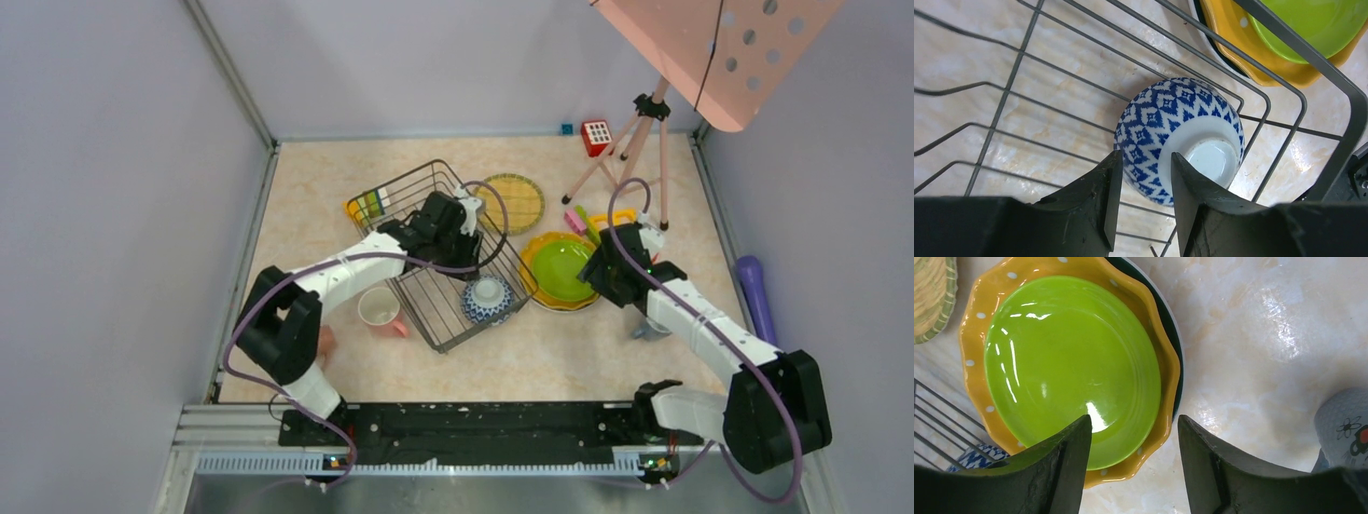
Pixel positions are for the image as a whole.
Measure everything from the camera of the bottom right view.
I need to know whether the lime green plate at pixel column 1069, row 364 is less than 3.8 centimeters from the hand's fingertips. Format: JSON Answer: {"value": false}
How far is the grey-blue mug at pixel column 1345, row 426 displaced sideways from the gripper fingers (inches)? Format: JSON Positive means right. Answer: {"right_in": 4.6}
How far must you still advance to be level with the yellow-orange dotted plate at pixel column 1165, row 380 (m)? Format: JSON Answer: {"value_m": 0.026}
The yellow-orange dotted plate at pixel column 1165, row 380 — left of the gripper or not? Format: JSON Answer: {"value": false}
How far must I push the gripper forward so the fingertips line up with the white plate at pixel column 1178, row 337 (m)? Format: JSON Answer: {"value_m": 0.051}
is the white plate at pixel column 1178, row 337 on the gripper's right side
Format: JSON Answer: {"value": true}
